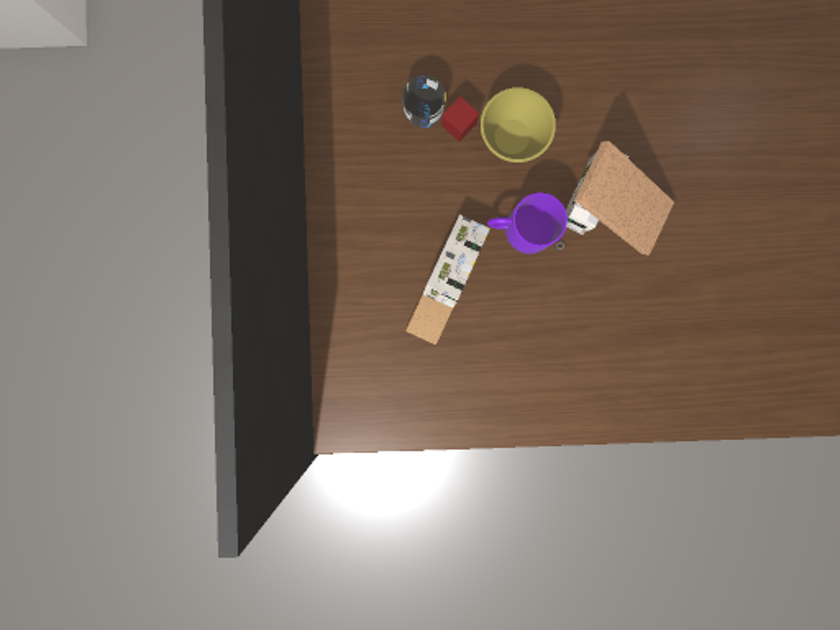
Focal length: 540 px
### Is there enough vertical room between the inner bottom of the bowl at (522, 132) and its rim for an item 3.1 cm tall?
yes

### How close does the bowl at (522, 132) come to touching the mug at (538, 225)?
approx. 5.8 cm

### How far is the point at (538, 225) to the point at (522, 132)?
approx. 16.5 cm

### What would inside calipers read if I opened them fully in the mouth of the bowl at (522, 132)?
approx. 11.4 cm

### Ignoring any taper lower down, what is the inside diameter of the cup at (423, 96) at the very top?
approx. 7.0 cm

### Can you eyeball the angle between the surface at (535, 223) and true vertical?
approx. 90 degrees

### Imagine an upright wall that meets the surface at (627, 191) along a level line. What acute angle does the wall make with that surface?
approx. 58 degrees

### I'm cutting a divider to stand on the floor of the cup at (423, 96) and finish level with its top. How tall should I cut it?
approx. 4.3 cm

